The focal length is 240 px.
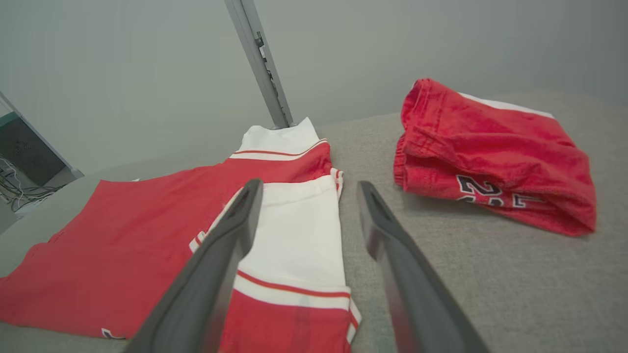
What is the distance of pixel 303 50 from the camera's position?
0.627m

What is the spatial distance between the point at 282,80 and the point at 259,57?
85 mm

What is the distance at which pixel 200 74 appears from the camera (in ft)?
2.318

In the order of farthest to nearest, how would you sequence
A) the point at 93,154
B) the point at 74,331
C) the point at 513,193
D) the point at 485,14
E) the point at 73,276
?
the point at 93,154 → the point at 485,14 → the point at 73,276 → the point at 74,331 → the point at 513,193

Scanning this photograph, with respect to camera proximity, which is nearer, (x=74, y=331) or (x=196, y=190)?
(x=74, y=331)

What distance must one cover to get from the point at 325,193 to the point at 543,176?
0.562 ft

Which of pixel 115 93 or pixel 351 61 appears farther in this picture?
pixel 115 93

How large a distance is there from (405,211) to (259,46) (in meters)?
0.615

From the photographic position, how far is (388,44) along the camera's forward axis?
1.921 feet

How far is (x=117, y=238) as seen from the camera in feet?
0.957

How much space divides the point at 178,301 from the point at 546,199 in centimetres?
23.5

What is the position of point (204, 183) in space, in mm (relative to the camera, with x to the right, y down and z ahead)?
(-148, 11, 333)

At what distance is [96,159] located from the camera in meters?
1.024

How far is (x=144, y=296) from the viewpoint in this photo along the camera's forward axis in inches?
8.49

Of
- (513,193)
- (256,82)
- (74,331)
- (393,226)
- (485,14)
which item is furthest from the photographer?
(256,82)

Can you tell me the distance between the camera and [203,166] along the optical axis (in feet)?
1.311

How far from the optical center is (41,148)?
1.733 meters

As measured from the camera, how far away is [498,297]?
150 mm

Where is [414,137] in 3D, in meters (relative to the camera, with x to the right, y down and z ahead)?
(0.081, -0.030, 0.189)

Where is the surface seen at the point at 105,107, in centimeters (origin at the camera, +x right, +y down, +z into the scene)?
(-73.6, -24.1, 83.8)

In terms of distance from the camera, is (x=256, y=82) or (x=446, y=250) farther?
(x=256, y=82)

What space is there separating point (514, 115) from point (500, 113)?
13 mm

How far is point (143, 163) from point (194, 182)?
281 millimetres
